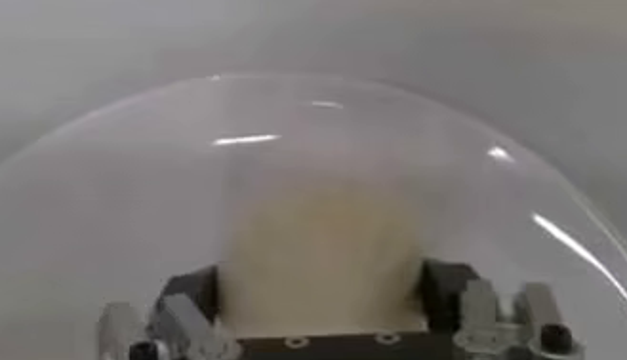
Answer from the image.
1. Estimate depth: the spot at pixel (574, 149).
26 cm.
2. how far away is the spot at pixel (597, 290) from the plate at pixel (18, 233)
21 cm.
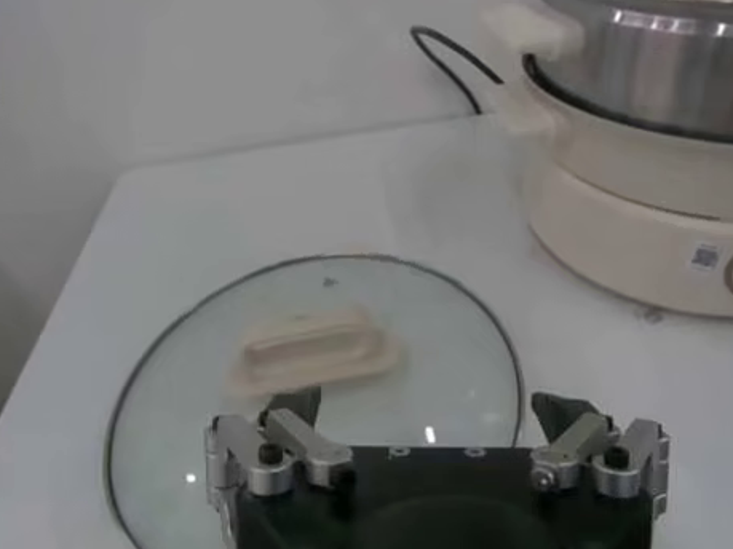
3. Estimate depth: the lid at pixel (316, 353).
34 cm.
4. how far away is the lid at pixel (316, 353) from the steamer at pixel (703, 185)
26 cm.
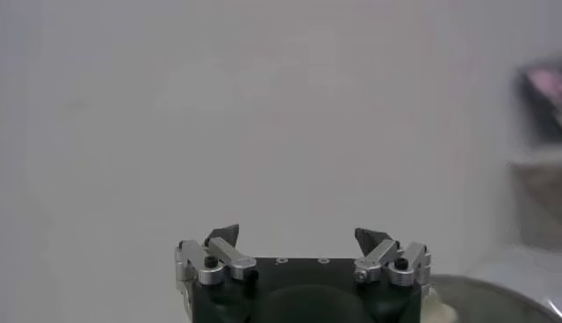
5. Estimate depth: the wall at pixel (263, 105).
54 cm.
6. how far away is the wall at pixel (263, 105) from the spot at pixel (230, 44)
12 cm.
